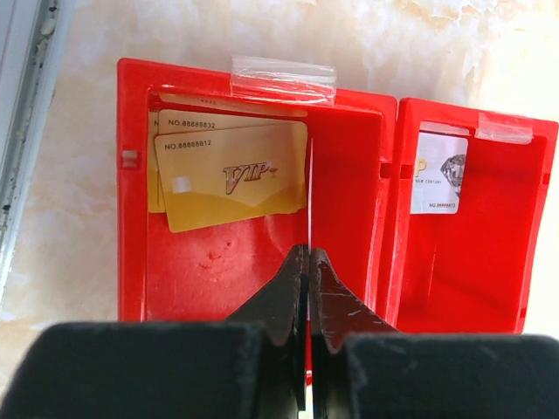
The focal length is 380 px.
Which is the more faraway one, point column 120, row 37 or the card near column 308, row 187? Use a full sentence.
Of the two, point column 120, row 37 and the card near column 308, row 187, the farther is the card near column 308, row 187.
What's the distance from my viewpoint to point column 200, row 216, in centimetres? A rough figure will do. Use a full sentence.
Point column 200, row 216 appears at a camera distance of 22 cm.
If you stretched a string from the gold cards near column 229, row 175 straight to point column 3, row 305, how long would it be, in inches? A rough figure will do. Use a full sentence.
Taking depth into account, the gold cards near column 229, row 175 and point column 3, row 305 are 5 in apart.
